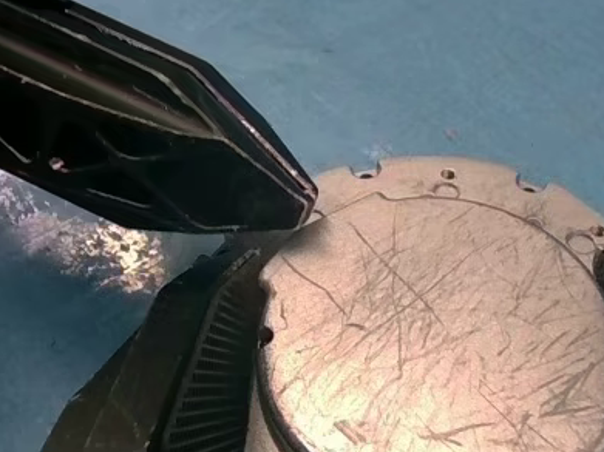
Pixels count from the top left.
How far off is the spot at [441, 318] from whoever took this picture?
That's 9.2 cm.

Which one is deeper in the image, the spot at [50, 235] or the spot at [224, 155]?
Looks like the spot at [50, 235].

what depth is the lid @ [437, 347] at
Approximately 8.9 cm.

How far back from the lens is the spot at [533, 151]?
17.7 cm from the camera.

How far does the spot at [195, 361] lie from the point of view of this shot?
Maybe 7.2 cm.

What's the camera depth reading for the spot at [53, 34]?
The spot at [53, 34] sits about 9.8 cm away.

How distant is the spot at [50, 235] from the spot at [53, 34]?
Estimated: 8.5 cm.

